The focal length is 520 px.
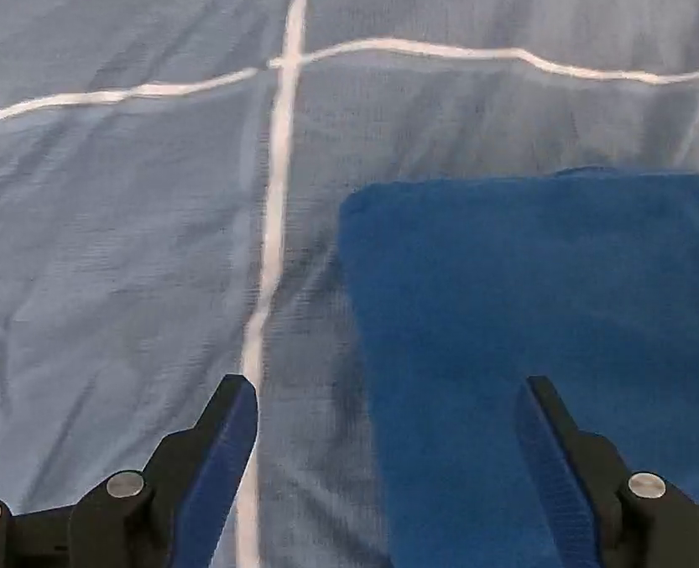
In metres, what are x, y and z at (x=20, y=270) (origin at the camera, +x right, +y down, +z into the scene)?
(-0.159, -0.004, 0.213)

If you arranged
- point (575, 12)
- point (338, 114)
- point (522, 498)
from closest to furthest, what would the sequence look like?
point (522, 498), point (338, 114), point (575, 12)

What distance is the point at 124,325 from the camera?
0.669 feet

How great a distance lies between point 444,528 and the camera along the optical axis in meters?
0.150

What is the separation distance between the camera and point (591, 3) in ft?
0.869

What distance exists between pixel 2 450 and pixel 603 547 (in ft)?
0.758

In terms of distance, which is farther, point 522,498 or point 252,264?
point 252,264

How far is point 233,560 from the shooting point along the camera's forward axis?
0.177 metres

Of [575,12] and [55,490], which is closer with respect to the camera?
[55,490]

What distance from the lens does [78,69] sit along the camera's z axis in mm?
237

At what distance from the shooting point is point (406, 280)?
7.34 inches

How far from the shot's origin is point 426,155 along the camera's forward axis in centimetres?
23.2

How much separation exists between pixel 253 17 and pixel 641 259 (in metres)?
0.223

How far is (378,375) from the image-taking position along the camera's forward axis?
181 mm

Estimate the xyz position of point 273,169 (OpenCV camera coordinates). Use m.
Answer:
(-0.035, -0.051, 0.226)

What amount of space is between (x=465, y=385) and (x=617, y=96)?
20.2 centimetres

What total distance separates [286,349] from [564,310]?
0.352ft

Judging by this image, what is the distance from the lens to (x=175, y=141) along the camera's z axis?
231 mm

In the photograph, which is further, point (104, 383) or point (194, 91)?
point (194, 91)

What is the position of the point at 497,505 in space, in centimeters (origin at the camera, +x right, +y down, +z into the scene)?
(4.5, 6.9, 14.5)

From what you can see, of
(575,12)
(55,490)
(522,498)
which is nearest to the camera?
(522,498)

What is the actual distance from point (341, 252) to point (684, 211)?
0.140m

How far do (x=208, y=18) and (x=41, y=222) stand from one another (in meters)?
0.139
